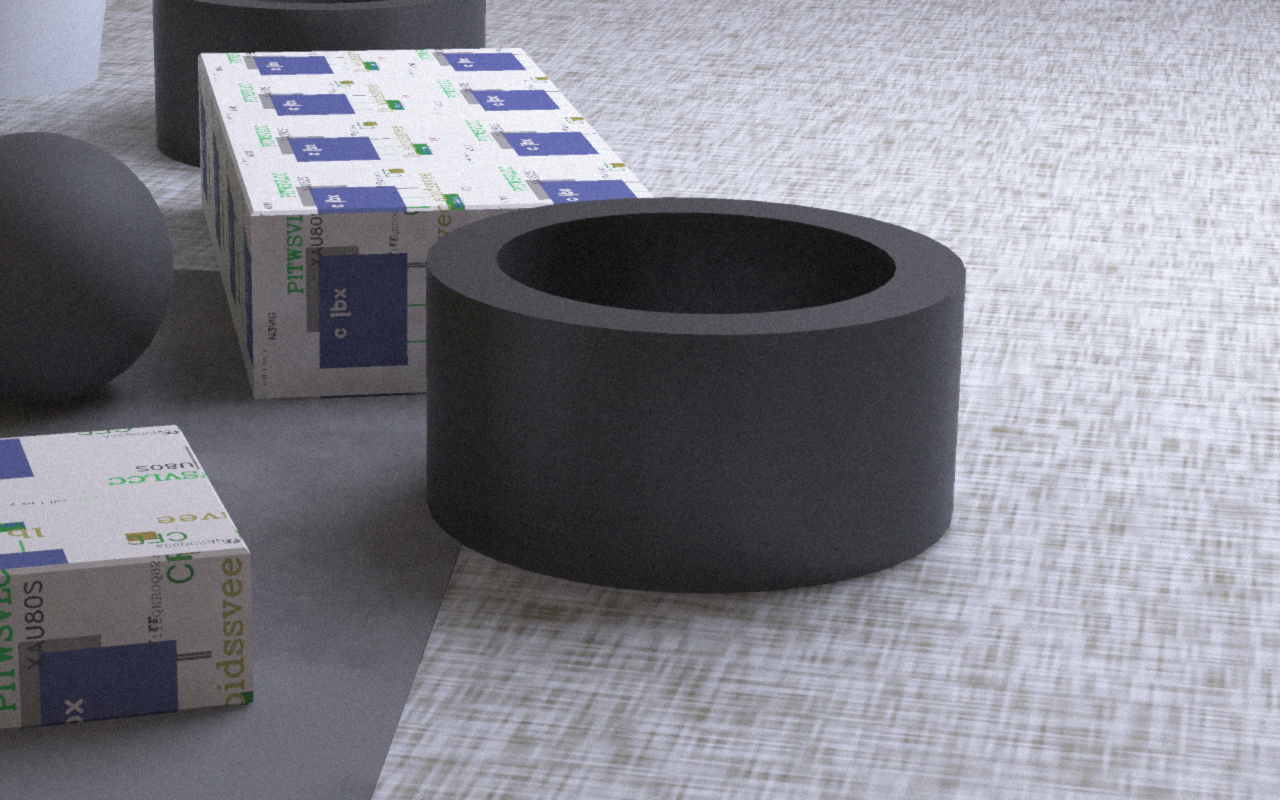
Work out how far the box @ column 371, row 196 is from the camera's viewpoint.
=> 62.8 centimetres
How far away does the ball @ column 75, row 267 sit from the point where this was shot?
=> 59.2 centimetres
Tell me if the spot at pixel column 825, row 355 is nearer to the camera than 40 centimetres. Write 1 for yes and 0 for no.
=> 0
